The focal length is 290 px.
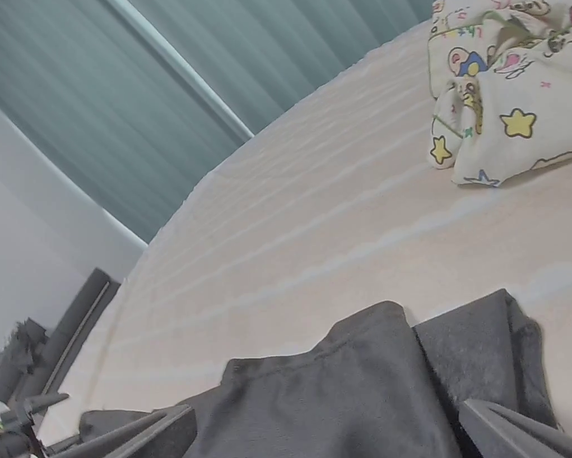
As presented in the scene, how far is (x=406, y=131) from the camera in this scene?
0.32 metres

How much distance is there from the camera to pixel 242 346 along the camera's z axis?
0.801 ft

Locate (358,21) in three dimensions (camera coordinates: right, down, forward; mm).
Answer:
(309, -968, 1173)

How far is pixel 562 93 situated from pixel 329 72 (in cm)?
141.6

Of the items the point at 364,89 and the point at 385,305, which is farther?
the point at 364,89

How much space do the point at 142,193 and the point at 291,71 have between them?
150.0 centimetres

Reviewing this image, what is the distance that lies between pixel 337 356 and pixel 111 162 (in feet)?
7.83

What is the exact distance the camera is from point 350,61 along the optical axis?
1302 millimetres

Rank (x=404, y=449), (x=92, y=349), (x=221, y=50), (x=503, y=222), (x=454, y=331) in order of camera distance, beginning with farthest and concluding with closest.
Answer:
(x=221, y=50)
(x=92, y=349)
(x=503, y=222)
(x=454, y=331)
(x=404, y=449)

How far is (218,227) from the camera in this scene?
1.927ft

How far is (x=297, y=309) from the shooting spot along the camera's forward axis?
22.7 cm

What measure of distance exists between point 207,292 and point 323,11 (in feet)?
4.54

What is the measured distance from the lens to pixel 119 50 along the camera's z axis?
1472 millimetres

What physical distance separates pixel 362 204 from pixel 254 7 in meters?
1.45

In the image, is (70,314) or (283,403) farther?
(70,314)

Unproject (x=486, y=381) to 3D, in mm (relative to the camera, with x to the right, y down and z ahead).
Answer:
(81, 61, 91)

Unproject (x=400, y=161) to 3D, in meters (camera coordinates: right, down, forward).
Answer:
(0.113, -0.070, 0.276)

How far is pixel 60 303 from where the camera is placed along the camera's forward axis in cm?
191.9

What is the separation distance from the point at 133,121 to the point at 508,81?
2.11 metres

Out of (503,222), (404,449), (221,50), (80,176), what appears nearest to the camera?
(404,449)

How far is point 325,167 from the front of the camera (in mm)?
407

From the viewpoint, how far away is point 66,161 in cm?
209.2

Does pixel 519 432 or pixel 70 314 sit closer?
pixel 519 432
